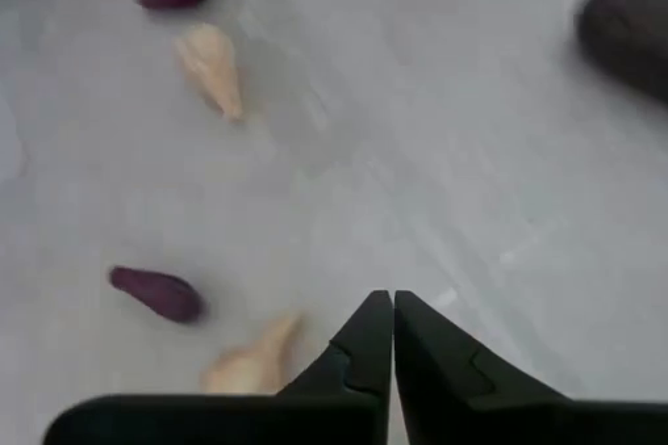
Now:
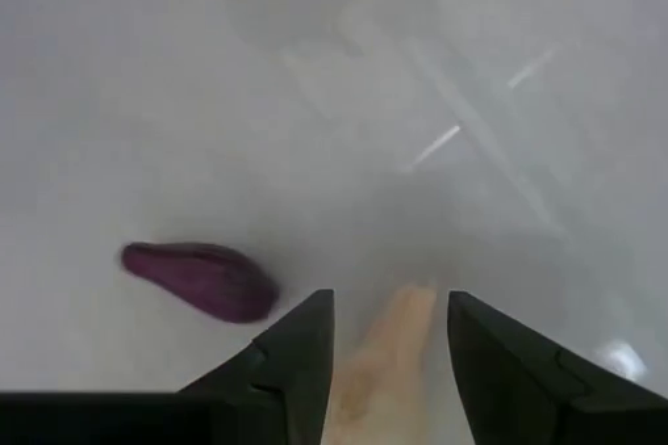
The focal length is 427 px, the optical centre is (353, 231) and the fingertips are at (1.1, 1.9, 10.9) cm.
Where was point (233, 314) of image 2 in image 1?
[174, 315]
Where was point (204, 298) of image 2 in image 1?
[156, 300]
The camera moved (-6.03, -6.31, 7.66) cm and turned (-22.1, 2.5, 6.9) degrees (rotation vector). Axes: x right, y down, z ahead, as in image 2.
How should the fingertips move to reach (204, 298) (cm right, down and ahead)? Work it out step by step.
Match in image 1: (156, 300)
Lens distortion: small
Corrected for the turn = (156, 300) rotated by (22.1, -2.5, -6.9) degrees = (132, 158)
Disparity in y = 158 - 298 = -140 px
Pixels from centre = 158 - 231 = -73 px
Depth = (focal length · move down - pixels from centre · move ahead) / disparity = (427 · (-6.31) - (-73) · 7.66) / (-140) = (-2694.37 - (-559.18)) / (-140) = -2135.19 / (-140) = 15.3 cm
Right of the camera = (x - centre x) · depth / focal length = (204 - 353) · 15.3 / 427 = -5.3 cm
Down from the camera = (y - centre y) · depth / focal length = (298 - 231) · 15.3 / 427 = 2.4 cm
From the fingertips = (right, down, depth) - fingertips = (-5.3, 2.4, 15.3) - (1.1, 1.9, 10.9) = (-6.4, 0.5, 4.4) cm
Is that point where the fingertips would close? no
